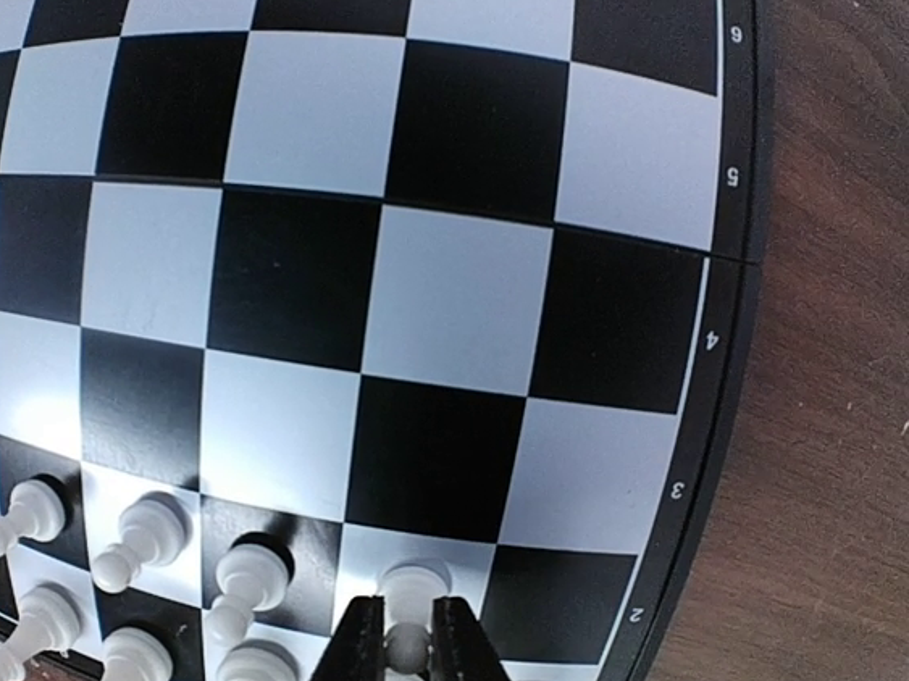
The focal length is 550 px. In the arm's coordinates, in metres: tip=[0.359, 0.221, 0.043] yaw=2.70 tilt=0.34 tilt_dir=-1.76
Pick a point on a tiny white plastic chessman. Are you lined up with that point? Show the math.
Tiny white plastic chessman: pixel (34, 515)
Spot straight below the gripper: (409, 623)
Error right in the picture: about -0.089 m
Error up in the picture: about 0.012 m
Picture right, in the arm's axes = (cos(yaw), sin(yaw)) = (cos(2.70), sin(2.70)) = (-0.904, 0.427)
Picture up, in the arm's axes = (-sin(yaw), cos(yaw)) = (-0.427, -0.904)
Move = error right * picture right + error up * picture up = -0.089 * (-0.904, 0.427) + 0.012 * (-0.427, -0.904) = (0.075, -0.049) m
Target = tip + move = (0.359, 0.221) + (0.075, -0.049) = (0.434, 0.172) m
Length of the move = sqrt(0.075^2 + (-0.049)^2) = 0.090 m
Lined up (within 0.02 m)? 0.090 >= 0.02, so no
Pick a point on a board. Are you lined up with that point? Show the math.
Board: pixel (354, 252)
Spot straight below the gripper: (409, 623)
Error right in the picture: about -0.009 m
Error up in the picture: about 0.069 m
Picture right, in the arm's axes = (cos(yaw), sin(yaw)) = (cos(2.70), sin(2.70)) = (-0.904, 0.427)
Picture up, in the arm's axes = (-sin(yaw), cos(yaw)) = (-0.427, -0.904)
Move = error right * picture right + error up * picture up = -0.009 * (-0.904, 0.427) + 0.069 * (-0.427, -0.904) = (-0.021, -0.066) m
Target = tip + move = (0.359, 0.221) + (-0.021, -0.066) = (0.338, 0.155) m
Length of the move = sqrt((-0.021)^2 + (-0.066)^2) = 0.069 m
Lined up (within 0.02 m)? 0.069 >= 0.02, so no
